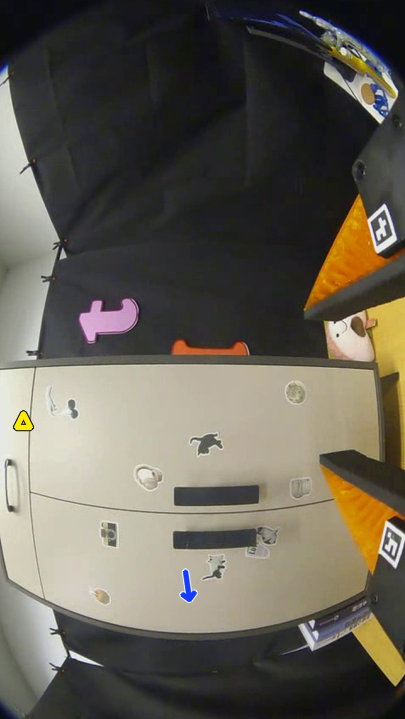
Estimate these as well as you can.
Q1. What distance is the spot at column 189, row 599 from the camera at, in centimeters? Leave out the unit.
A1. 35.8

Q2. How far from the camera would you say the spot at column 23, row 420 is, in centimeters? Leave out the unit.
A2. 45.1

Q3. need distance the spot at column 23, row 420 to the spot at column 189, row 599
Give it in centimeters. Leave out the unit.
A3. 53.1

